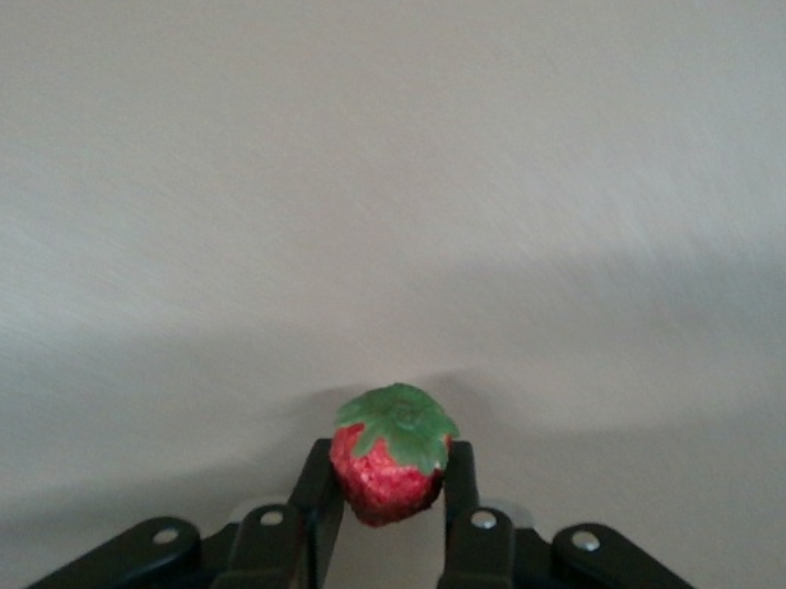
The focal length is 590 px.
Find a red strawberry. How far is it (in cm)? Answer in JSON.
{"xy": [391, 439], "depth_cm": 13.8}
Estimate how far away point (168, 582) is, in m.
0.10
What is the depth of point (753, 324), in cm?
19.3
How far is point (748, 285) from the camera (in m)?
0.19
